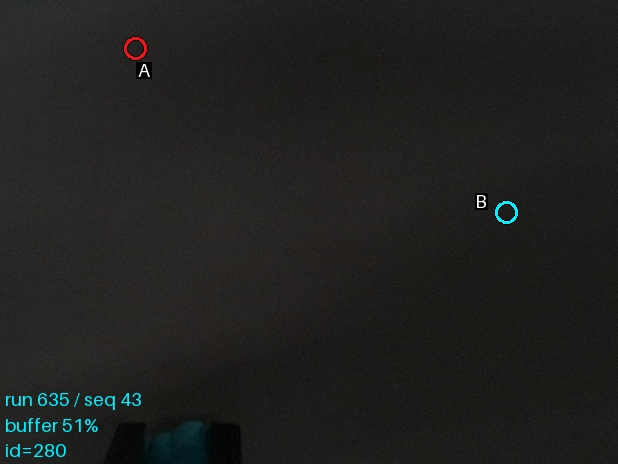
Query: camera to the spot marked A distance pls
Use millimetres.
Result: 128 millimetres
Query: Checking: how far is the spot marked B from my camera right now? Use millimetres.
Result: 151 millimetres
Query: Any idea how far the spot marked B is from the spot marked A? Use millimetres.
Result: 87 millimetres
